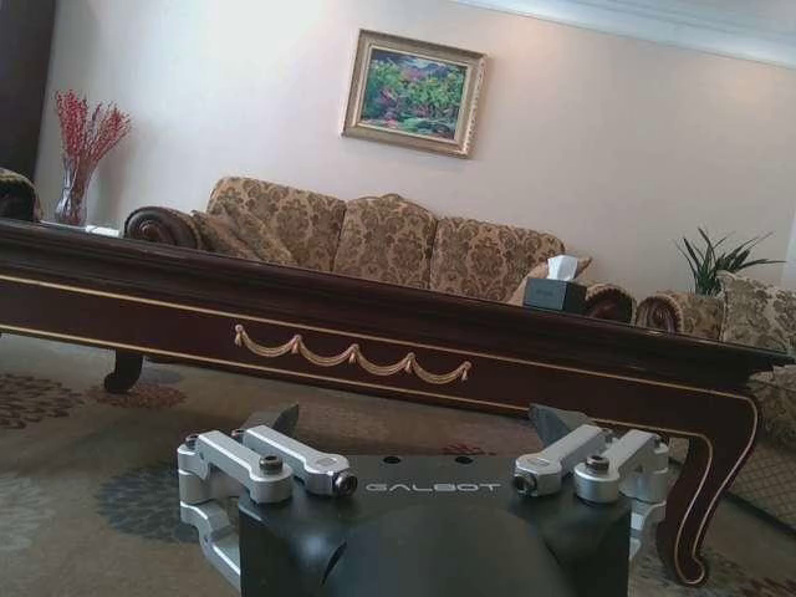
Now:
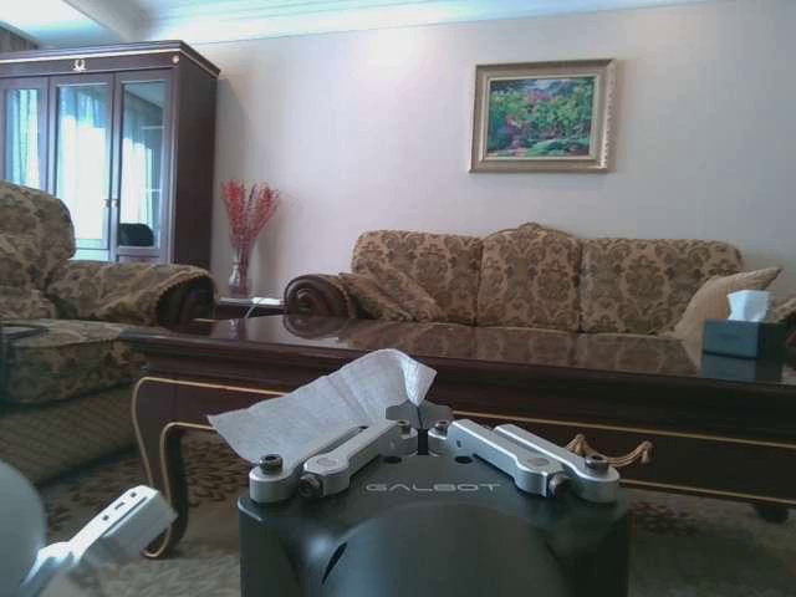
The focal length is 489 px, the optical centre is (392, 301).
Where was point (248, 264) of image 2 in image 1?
[83, 192]
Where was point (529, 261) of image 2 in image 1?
[387, 229]
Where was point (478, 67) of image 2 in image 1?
[361, 32]
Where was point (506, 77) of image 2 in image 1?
[388, 48]
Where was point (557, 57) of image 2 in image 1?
[436, 41]
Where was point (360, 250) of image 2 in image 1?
[218, 194]
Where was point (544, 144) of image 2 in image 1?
[414, 121]
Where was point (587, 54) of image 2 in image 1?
[463, 44]
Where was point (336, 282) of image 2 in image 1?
[187, 219]
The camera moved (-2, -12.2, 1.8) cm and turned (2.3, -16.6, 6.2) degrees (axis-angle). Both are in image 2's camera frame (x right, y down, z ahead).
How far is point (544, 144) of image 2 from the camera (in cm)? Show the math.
Match in image 1: (414, 121)
Lens distortion: small
With the camera's turn undone = (414, 121) rotated by (-2.3, 16.6, -6.2) degrees = (540, 125)
Disparity in y = 125 - 144 = -19 px
Pixels from centre = 125 - 301 = -176 px
Depth = (focal length * move down - pixels from centre * move ahead) / disparity = (489 * (-12.2) - (-176) * 1.8) / (-19) = (-5965.8 - (-316.8)) / (-19) = -5649 / (-19) = 297.3 cm
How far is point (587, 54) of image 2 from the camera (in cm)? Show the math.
Match in image 1: (463, 44)
Lens distortion: small
With the camera's turn undone = (463, 44) rotated by (-2.3, 16.6, -6.2) degrees = (585, 35)
Disparity in y = 35 - 54 = -19 px
Pixels from centre = 35 - 301 = -266 px
Depth = (focal length * move down - pixels from centre * move ahead) / disparity = (489 * (-12.2) - (-266) * 1.8) / (-19) = (-5965.8 - (-478.8)) / (-19) = -5487 / (-19) = 288.8 cm
